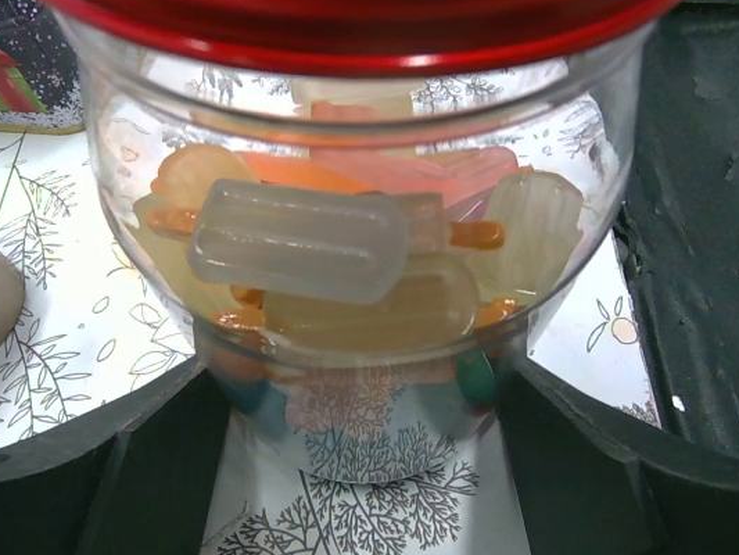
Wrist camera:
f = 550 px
Q1. quick check: the spot at x=345, y=505 or the spot at x=667, y=239 closer to cam?
A) the spot at x=667, y=239
B) the spot at x=345, y=505
A1. B

Q2. depth of the spot at x=0, y=458
A) 0.073 m
B) 0.227 m
C) 0.129 m
A2. A

Q3. Of the two, the spot at x=60, y=147 and the spot at x=567, y=364, which is closest to the camera?
A) the spot at x=567, y=364
B) the spot at x=60, y=147
A3. A

Q4. From this vantage point, how far off is the spot at x=549, y=461?
A) 0.103 m
B) 0.205 m
A4. A

Q5. So how far away from us is the spot at x=182, y=380 in this picture?
A) 0.054 m
B) 0.113 m
A5. B

Q6. What is the direct line distance between the spot at x=345, y=505 and the spot at x=567, y=364?
A) 0.131 m
B) 0.073 m
C) 0.041 m
D) 0.234 m
A6. B

